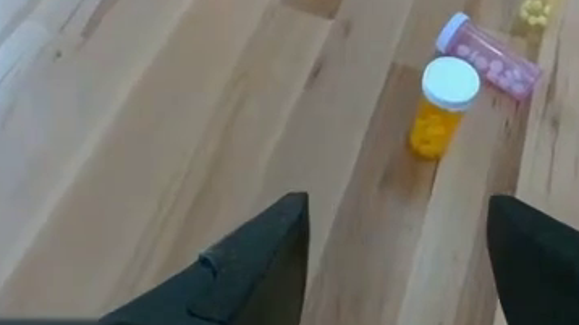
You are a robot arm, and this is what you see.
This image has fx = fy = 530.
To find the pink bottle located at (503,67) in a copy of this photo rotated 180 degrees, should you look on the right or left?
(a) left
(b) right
a
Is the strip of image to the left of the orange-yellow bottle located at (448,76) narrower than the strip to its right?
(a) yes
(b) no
b
